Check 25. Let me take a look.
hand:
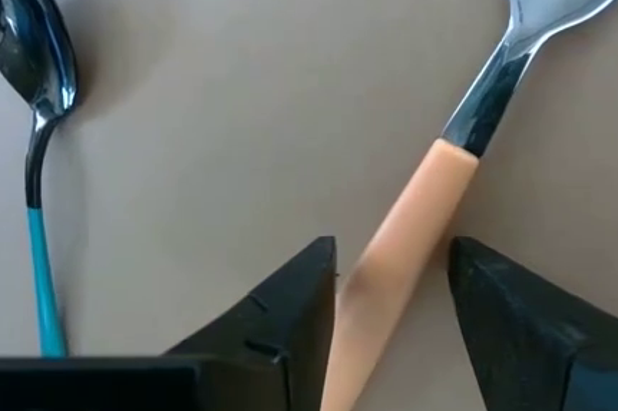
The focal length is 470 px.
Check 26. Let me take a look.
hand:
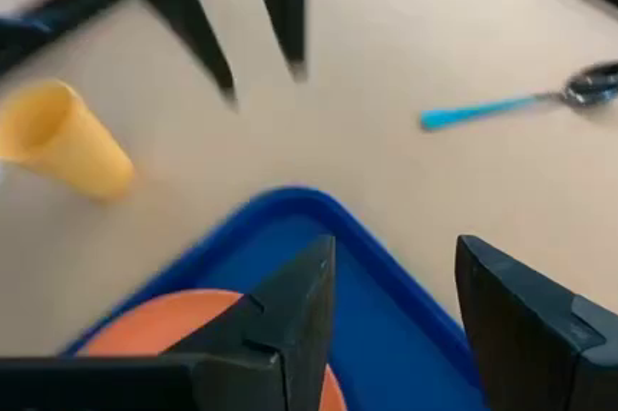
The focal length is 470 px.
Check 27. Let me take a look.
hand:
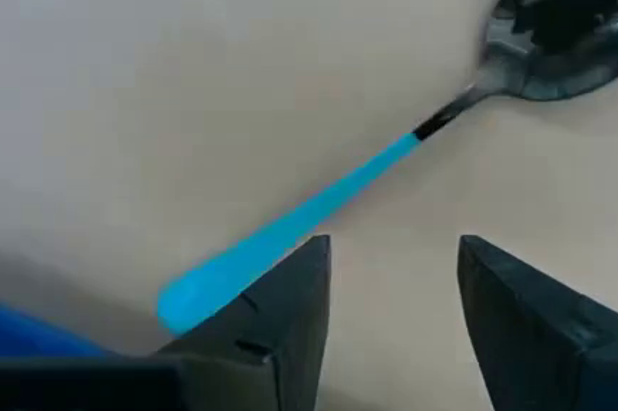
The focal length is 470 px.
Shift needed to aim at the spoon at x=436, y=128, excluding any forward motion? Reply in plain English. 1.4 cm right and 1.8 cm up to line up with the spoon at x=436, y=128.
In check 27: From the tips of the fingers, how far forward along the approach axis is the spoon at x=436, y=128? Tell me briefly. 5.9 cm ahead.
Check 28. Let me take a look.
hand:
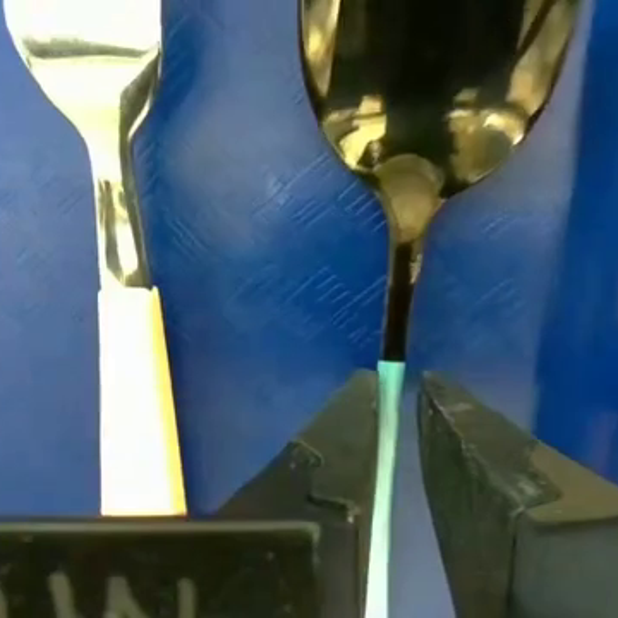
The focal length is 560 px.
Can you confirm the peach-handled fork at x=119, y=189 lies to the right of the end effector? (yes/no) No.
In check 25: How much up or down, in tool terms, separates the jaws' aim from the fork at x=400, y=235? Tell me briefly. Approximately 0.9 cm up.
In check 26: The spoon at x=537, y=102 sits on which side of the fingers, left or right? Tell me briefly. That's right.
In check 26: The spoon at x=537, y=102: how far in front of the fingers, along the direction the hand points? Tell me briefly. I'd say 36.6 cm.
